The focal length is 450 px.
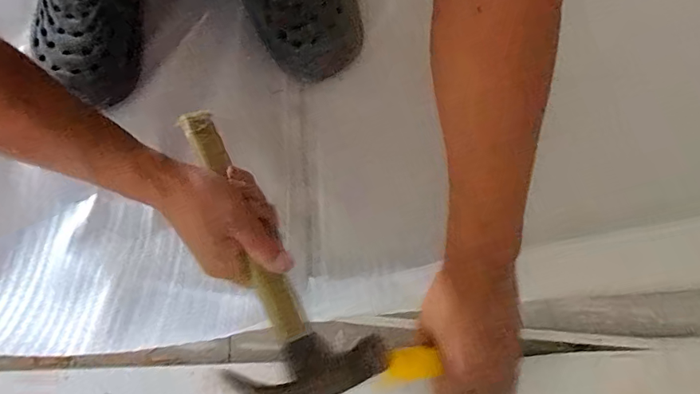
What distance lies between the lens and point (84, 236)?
0.496 m

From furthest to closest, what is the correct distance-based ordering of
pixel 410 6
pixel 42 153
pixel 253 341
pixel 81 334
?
pixel 410 6
pixel 253 341
pixel 81 334
pixel 42 153

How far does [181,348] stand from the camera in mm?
486

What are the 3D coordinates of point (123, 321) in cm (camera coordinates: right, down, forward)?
(-21.9, 11.9, 43.4)

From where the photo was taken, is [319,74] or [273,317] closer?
[273,317]

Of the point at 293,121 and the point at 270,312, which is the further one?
the point at 293,121

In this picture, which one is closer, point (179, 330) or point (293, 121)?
point (179, 330)

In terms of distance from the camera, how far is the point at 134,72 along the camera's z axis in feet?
1.772

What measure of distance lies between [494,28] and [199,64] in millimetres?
398

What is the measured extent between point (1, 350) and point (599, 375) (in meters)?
0.585

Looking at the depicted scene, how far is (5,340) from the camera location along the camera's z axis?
422mm

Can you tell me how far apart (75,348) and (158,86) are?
306 millimetres

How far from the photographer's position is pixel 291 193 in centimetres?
53.2

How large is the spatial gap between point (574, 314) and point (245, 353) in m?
0.367

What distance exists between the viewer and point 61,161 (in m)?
0.364

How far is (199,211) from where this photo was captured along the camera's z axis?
1.210 ft

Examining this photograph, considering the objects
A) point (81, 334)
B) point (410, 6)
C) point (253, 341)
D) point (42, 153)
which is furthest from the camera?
point (410, 6)

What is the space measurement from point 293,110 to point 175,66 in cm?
16.2

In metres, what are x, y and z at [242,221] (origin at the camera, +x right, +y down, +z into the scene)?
(-0.091, 0.020, 0.379)

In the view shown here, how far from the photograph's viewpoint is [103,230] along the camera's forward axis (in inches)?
19.61

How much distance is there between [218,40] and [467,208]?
39.5cm

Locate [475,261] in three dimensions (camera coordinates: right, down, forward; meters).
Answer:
(0.098, 0.049, 0.367)

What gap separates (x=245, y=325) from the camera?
45.9 centimetres
